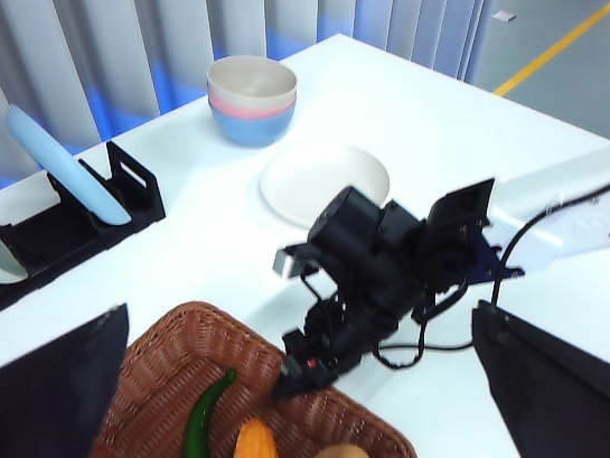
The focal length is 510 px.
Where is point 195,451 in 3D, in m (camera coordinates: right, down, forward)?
(-0.103, 0.209, 0.484)

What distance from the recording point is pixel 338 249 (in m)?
0.403

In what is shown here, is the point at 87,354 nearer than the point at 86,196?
Yes

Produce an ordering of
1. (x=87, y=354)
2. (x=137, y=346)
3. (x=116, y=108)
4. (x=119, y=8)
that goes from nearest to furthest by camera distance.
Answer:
(x=87, y=354) < (x=137, y=346) < (x=119, y=8) < (x=116, y=108)

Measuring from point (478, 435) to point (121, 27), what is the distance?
0.767m

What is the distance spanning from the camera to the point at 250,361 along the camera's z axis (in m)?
0.549

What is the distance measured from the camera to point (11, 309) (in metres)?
0.637

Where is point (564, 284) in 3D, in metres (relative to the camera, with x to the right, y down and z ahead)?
(0.346, 0.075, 0.685)

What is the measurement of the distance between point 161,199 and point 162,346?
246mm

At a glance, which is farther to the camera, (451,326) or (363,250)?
(451,326)

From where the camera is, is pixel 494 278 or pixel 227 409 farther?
pixel 227 409

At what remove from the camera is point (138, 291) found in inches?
25.96

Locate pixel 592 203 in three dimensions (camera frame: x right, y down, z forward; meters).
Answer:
(0.193, -0.017, 0.344)

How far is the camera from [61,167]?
58.4 cm

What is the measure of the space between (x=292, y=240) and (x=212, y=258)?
0.117 m

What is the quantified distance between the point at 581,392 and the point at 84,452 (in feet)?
0.324

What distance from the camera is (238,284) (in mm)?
670

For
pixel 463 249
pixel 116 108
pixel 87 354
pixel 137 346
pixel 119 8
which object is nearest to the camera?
pixel 87 354

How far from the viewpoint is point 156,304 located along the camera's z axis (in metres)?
0.647

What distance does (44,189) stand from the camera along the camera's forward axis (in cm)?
78.2

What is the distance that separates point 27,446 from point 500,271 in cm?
35.5

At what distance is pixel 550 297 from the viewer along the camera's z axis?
2.201 ft

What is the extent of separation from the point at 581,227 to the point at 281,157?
1.747ft
